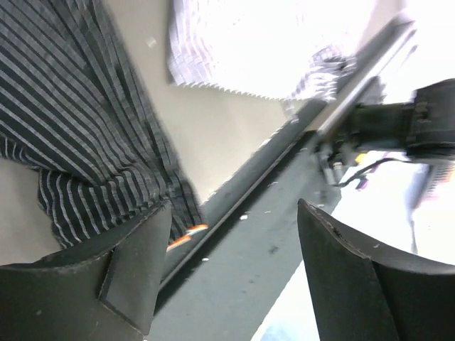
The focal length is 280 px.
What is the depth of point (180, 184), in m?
0.18
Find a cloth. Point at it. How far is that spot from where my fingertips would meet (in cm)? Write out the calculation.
Where the fingertips would meet: at (232, 206), depth ~ 14.9 cm
Cloth: at (79, 122), depth ~ 13.4 cm
Ahead = object depth - fingertip depth = 13.4 - 14.9 = -1.5 cm
Right of the fingertips ~ -7.4 cm
Down from the fingertips ~ -4.3 cm
Distance = sqrt(ahead**2 + right**2 + down**2) = sqrt((-1.5)**2 + (-7.4)**2 + (-4.3)**2) = 8.7 cm
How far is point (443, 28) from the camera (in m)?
0.52
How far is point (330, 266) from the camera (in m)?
0.10
